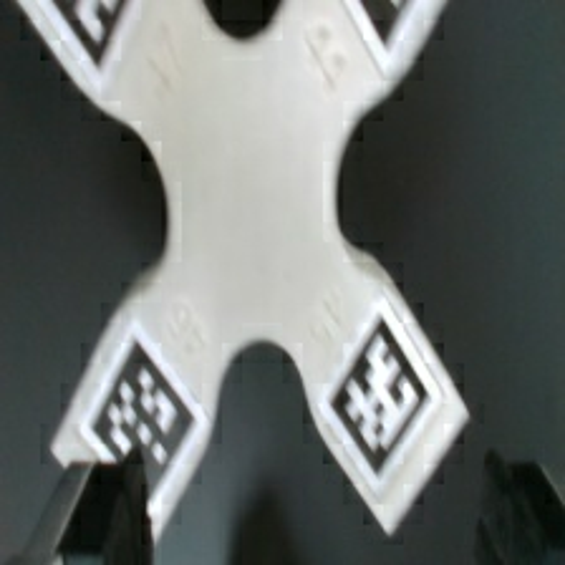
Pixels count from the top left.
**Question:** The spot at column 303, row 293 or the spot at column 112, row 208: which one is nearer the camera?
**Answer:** That would be the spot at column 303, row 293.

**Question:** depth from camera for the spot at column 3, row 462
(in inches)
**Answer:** The depth is 6.0 inches.

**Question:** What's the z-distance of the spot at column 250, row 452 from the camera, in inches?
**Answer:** Around 6.1 inches.

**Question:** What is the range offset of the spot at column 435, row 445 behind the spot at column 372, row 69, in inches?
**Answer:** About 0.8 inches further away.

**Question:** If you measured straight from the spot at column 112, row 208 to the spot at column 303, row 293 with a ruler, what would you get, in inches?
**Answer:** Roughly 2.9 inches.

